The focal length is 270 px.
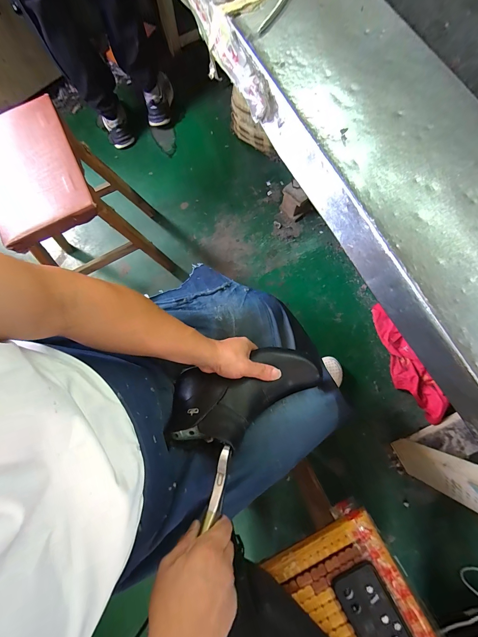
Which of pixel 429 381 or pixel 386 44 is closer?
pixel 386 44

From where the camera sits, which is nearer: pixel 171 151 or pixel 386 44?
pixel 386 44

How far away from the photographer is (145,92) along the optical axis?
43.32 inches

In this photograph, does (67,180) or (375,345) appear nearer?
(67,180)

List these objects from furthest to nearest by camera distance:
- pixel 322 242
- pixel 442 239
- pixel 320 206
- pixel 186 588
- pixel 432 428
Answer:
pixel 322 242
pixel 432 428
pixel 320 206
pixel 442 239
pixel 186 588

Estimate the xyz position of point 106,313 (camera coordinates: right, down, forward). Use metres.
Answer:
(-0.167, -0.008, 0.323)

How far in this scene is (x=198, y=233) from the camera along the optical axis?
3.725 feet

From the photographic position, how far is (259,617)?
17.24 inches

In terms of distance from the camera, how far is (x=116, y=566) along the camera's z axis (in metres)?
0.25

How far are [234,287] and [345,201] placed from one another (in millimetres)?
267

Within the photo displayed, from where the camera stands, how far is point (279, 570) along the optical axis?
487 millimetres

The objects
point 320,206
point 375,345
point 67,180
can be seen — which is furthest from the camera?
point 375,345

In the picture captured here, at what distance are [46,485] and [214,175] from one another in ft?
4.13

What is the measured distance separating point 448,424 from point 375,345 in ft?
1.01

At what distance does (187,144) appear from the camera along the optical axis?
1.23m

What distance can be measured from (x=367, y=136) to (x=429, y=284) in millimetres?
223

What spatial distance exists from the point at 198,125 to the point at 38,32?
617 mm

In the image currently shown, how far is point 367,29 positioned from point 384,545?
2.777ft

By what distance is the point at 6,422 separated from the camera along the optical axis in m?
0.17

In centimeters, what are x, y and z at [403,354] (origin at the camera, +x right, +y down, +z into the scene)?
(57.1, 12.3, 101.0)

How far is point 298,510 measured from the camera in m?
0.91

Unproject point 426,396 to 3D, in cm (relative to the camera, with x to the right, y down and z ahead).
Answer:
(60.5, 25.5, 94.6)

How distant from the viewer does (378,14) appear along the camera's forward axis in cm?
44.0
